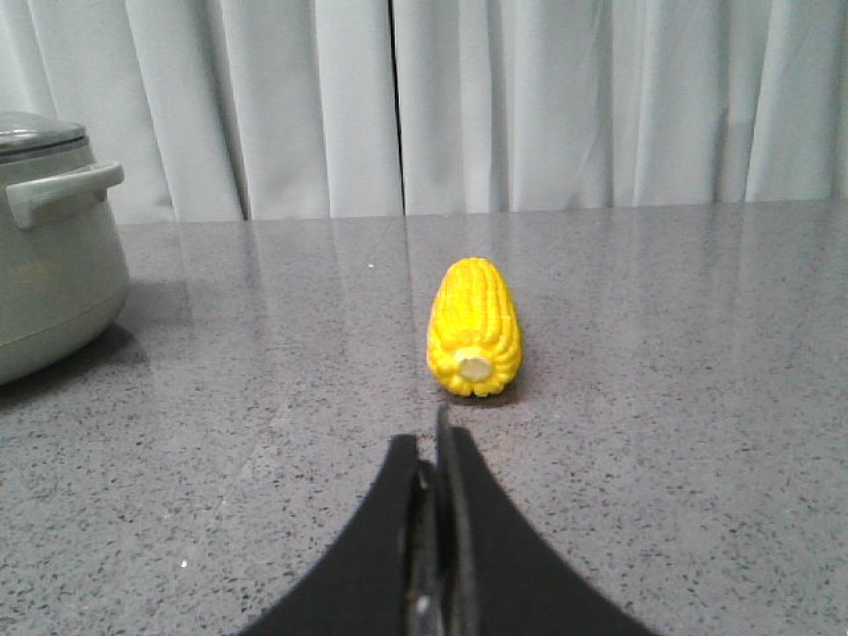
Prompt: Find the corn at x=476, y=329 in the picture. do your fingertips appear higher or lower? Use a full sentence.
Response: In the picture, the fingertips appear lower than the corn at x=476, y=329.

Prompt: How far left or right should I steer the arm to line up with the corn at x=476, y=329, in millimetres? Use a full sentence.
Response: The lateral move that lines the hand up with the corn at x=476, y=329 is 25 millimetres to the right.

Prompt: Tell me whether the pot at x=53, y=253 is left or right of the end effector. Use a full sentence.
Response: Horizontally, the pot at x=53, y=253 is offset from the gripper to the left.

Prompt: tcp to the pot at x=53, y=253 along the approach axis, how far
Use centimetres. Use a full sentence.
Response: Counting only the direction the gripper points, the pot at x=53, y=253 is ahead of the jaw tips by 27.3 centimetres.

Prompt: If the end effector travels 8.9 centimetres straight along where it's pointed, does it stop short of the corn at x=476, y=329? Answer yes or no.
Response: Yes

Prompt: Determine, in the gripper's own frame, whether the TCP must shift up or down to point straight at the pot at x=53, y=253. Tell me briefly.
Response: Move down.

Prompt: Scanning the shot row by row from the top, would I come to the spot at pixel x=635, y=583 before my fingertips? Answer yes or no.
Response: No.

